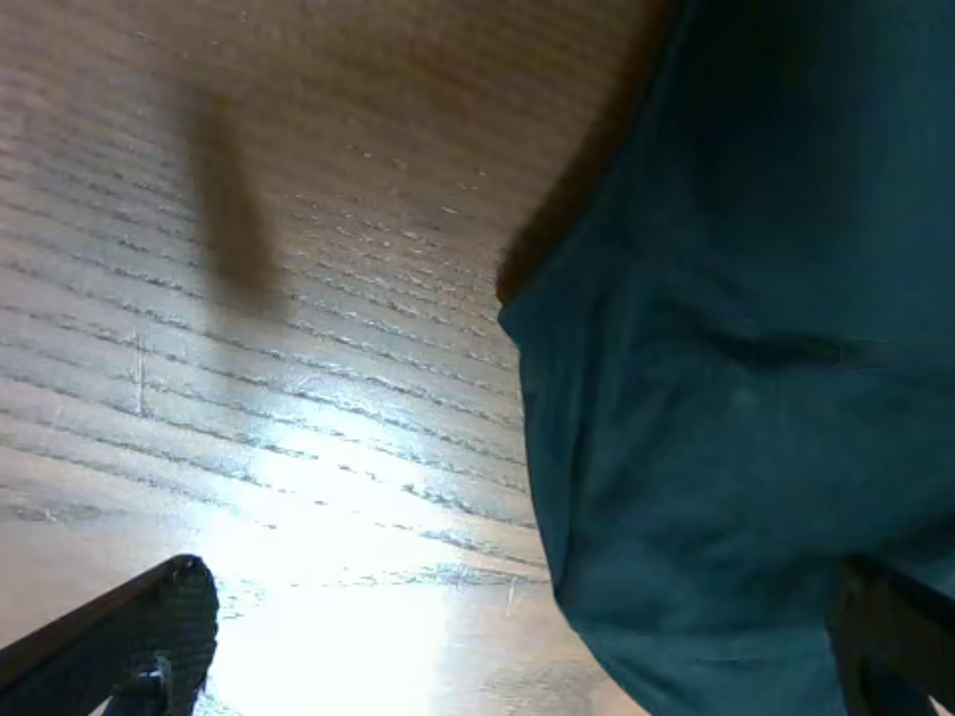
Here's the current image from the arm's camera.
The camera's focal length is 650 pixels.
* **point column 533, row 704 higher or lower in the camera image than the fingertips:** lower
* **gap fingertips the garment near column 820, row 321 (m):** 0.114
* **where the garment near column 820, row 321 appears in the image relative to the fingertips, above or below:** above
